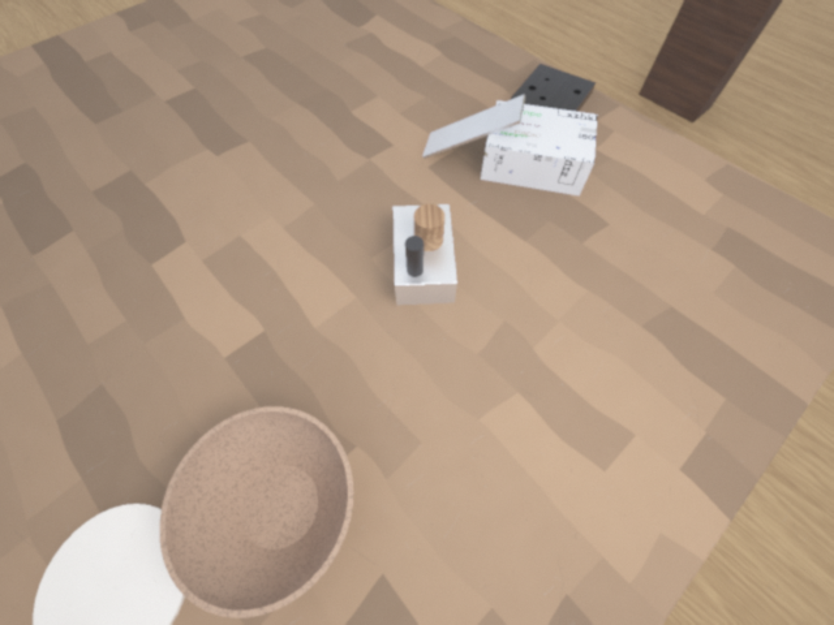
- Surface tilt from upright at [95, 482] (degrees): 90
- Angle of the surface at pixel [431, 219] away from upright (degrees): 89
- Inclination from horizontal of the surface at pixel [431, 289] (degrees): 88
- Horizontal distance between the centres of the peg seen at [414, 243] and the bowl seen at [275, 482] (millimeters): 212
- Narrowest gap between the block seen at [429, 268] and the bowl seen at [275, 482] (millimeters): 130
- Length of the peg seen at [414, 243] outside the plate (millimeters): 38
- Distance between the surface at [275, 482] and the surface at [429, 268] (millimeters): 211
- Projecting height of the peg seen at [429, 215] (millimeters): 32
